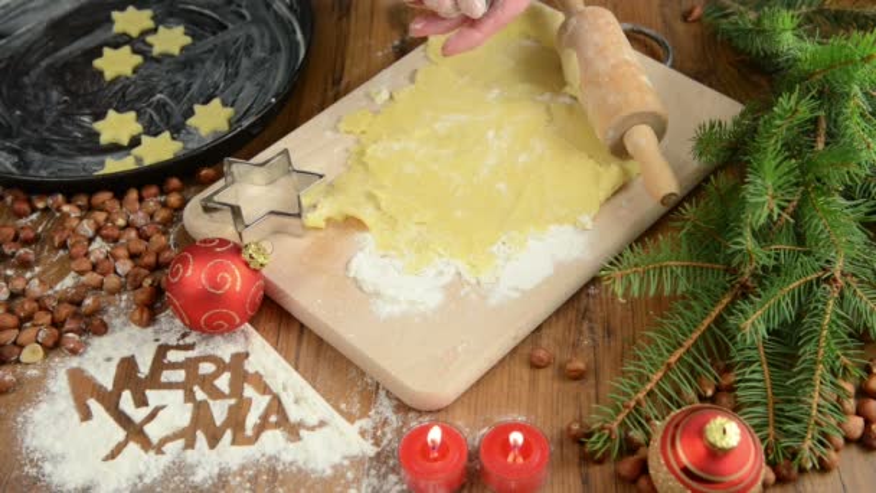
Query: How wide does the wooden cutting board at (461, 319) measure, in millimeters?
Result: 263
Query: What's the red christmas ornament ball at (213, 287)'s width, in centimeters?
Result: 5.5
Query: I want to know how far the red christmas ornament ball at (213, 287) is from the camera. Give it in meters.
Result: 0.745
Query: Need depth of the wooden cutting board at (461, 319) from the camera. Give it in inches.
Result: 30.0
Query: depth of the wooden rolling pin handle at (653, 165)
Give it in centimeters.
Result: 77.4
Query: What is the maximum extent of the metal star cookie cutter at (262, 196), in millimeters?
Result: 77
